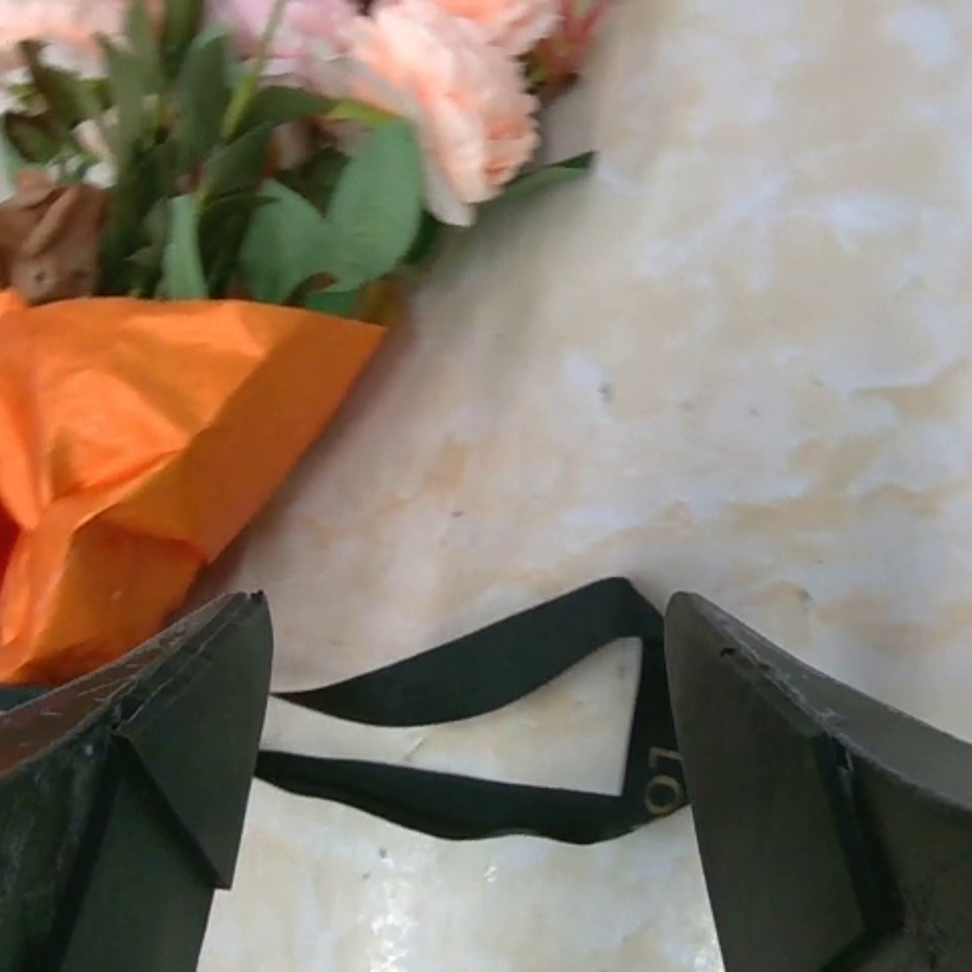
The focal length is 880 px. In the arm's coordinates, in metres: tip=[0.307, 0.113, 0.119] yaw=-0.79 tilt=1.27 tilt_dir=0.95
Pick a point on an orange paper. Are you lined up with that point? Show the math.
Orange paper: at (110, 420)
Spot straight below the gripper: (644, 686)
Gap right in the picture ≈ -0.119 m
Gap up in the picture ≈ 0.067 m
Picture right, in the arm's axes = (cos(yaw), sin(yaw)) = (cos(-0.79), sin(-0.79)) = (0.704, -0.710)
Picture up, in the arm's axes = (-sin(yaw), cos(yaw)) = (0.710, 0.704)
Move = gap right × picture right + gap up × picture up = -0.119 × (0.704, -0.710) + 0.067 × (0.710, 0.704) = (-0.036, 0.132) m
New position = tip + move = (0.307, 0.113) + (-0.036, 0.132) = (0.271, 0.245) m
Distance to move = √((-0.036)² + 0.132²) = 0.137 m
Lined up (within 0.02 m)? 0.137 ≥ 0.02, so no
